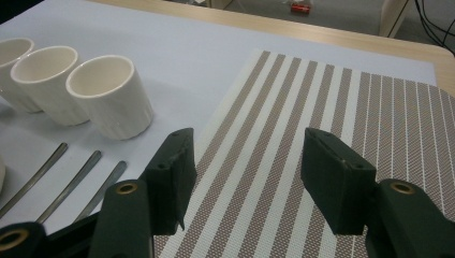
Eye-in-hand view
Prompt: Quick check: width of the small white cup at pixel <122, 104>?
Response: About 55 mm

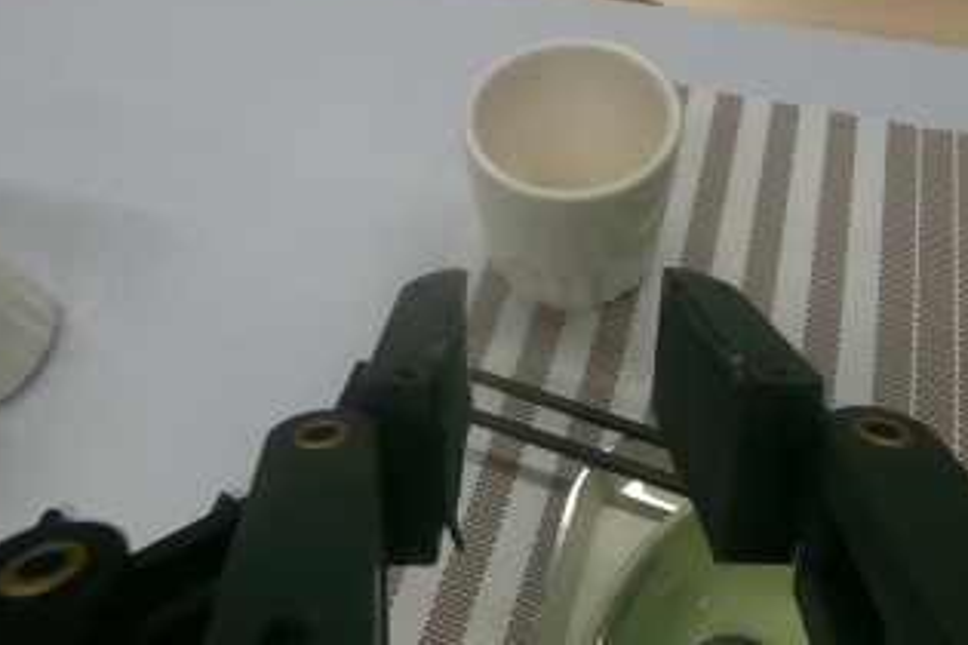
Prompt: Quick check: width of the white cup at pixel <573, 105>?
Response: About 56 mm

